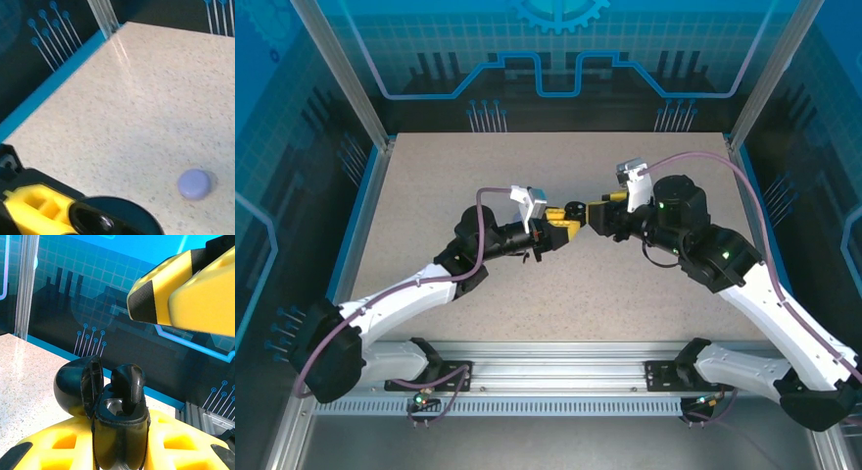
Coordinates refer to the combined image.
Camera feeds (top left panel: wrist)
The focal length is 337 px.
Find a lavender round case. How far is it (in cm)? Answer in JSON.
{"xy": [195, 184], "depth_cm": 49.9}
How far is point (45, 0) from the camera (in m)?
0.798
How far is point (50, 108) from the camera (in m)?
0.768
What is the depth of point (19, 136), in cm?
73.7
